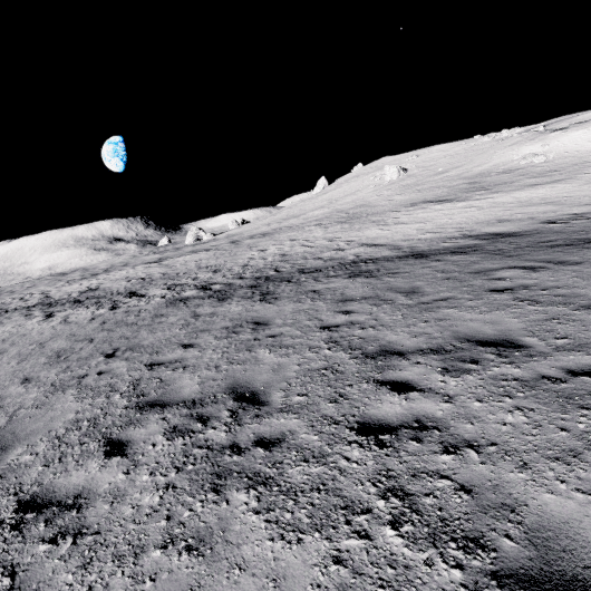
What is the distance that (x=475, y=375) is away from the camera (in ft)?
16.3

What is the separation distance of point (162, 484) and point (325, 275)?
1123cm

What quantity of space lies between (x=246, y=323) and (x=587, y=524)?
27.0ft

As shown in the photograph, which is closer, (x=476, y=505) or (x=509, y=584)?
(x=509, y=584)

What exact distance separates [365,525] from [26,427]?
250 inches

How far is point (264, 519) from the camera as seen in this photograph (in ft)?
11.0

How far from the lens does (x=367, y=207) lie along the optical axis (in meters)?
39.0

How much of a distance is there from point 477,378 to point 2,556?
18.8 feet

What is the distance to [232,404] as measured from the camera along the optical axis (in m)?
5.67

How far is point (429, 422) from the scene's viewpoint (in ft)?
13.8

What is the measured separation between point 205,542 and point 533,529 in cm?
272

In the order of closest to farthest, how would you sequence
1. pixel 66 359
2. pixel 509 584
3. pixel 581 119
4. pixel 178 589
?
1. pixel 509 584
2. pixel 178 589
3. pixel 66 359
4. pixel 581 119

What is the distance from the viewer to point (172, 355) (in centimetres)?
872

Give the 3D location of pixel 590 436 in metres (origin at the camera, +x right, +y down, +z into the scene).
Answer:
(2.90, 1.38, 3.46)

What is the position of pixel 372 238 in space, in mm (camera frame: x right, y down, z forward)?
(4912, -3636, 22374)

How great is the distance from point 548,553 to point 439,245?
14.7 m

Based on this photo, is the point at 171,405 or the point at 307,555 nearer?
the point at 307,555

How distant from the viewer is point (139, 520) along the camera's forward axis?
12.1ft

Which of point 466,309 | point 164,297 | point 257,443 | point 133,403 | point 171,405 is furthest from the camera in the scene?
point 164,297

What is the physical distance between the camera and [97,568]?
10.6 ft

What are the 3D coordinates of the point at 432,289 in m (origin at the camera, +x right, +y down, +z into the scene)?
(3.69, -0.17, 9.53)

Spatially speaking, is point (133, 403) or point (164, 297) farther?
point (164, 297)

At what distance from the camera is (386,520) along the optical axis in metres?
3.06
